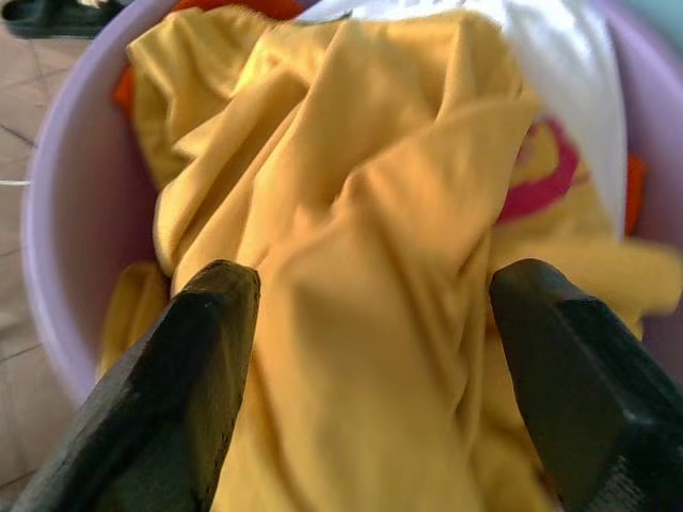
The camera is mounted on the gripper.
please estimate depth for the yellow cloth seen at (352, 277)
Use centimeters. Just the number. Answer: 11.5
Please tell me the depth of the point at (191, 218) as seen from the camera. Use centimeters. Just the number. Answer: 16.4
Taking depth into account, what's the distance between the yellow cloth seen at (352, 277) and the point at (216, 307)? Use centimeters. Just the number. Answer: 4.7
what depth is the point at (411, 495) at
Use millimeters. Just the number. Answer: 97
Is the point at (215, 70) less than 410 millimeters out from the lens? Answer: Yep
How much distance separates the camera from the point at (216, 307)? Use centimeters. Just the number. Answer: 7.5
